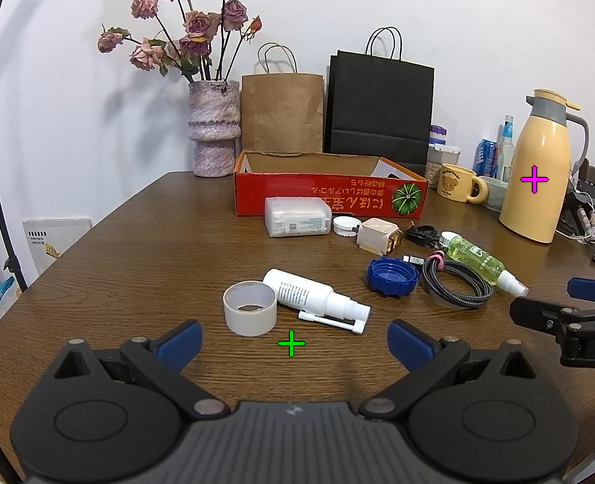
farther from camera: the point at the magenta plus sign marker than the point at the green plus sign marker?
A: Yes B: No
A
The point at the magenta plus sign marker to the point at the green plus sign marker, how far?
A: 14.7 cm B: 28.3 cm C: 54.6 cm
C
